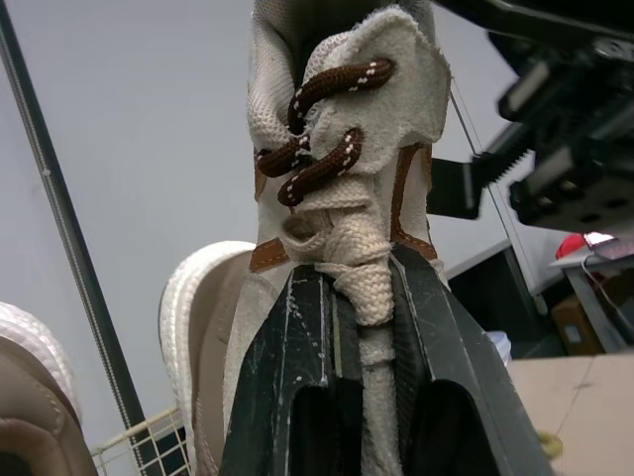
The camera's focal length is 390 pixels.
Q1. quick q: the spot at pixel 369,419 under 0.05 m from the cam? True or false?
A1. False

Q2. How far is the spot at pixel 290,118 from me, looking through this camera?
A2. The depth is 0.080 m.

